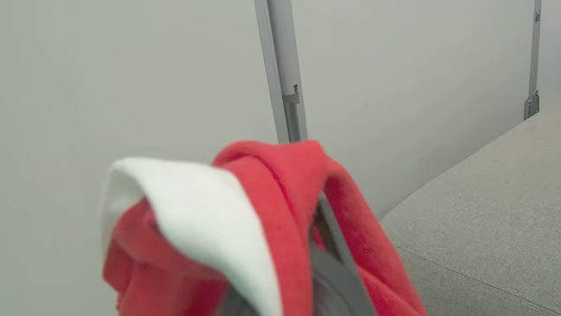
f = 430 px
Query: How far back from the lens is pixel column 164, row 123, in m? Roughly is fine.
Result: around 0.60m
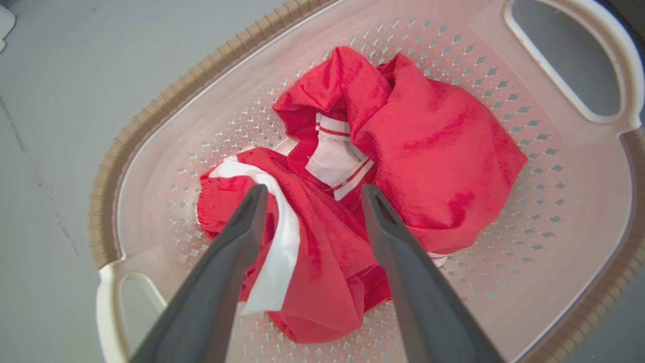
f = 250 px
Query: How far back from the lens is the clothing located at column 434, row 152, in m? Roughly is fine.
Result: around 0.16m
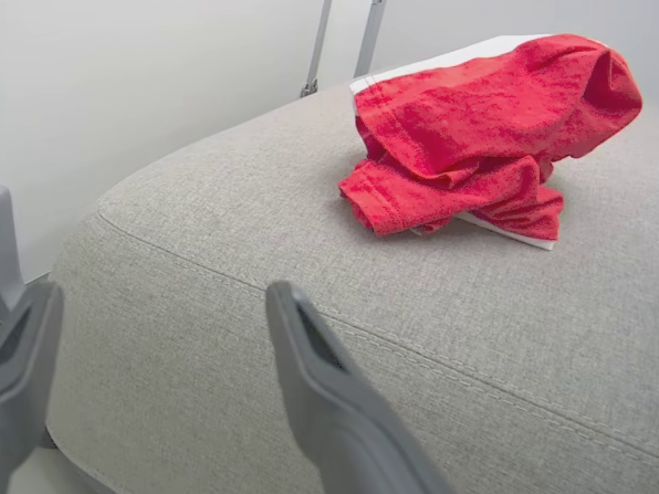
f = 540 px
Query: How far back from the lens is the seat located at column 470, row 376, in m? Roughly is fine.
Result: around 0.30m
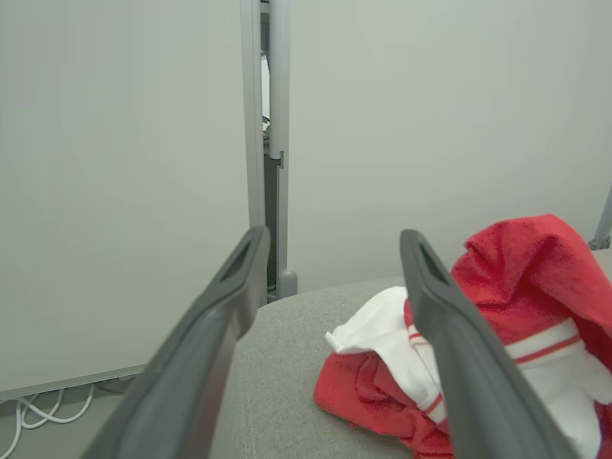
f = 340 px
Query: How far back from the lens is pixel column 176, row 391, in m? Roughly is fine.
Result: around 0.06m
